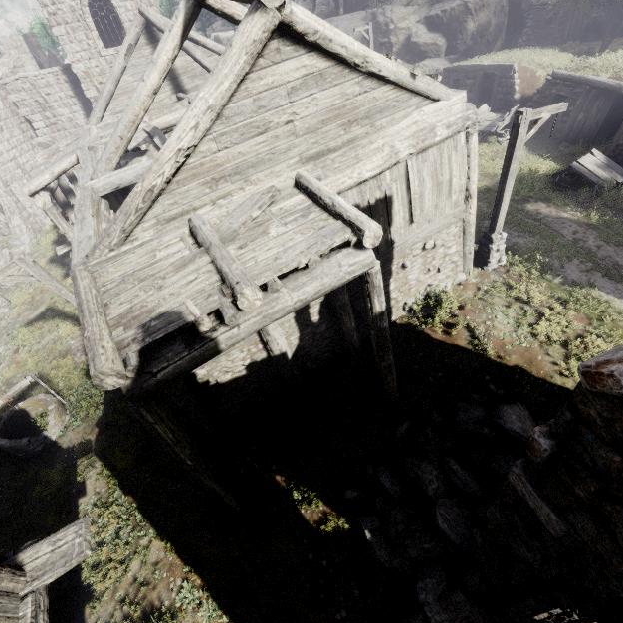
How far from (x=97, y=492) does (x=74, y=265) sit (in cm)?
768

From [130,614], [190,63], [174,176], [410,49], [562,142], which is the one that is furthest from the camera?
[410,49]

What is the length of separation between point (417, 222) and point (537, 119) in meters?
4.37

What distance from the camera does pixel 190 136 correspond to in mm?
5096

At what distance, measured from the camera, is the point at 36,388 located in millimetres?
12833

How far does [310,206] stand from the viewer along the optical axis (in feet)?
19.8

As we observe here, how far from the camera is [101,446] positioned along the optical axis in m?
10.4

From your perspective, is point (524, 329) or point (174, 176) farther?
point (524, 329)

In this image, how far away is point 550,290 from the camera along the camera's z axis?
10355mm

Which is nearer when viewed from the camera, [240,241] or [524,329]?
[240,241]

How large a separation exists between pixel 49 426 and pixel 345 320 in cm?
1071

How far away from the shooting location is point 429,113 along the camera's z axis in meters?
7.24

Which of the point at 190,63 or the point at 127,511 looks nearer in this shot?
the point at 127,511

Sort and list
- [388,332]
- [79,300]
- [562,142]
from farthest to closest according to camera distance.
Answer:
[562,142]
[388,332]
[79,300]

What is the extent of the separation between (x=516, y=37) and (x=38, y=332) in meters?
40.1

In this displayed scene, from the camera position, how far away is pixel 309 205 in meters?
6.05

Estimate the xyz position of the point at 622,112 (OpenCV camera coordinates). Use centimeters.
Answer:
(1636, -1044, 1682)

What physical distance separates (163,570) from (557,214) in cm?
1764

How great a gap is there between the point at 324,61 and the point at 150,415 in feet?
21.7

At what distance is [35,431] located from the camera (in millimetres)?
11427

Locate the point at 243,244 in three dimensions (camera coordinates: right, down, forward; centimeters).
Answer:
(-116, -114, 543)

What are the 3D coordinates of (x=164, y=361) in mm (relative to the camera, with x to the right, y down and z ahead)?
(-2169, 744, 4703)

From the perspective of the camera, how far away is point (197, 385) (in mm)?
8051
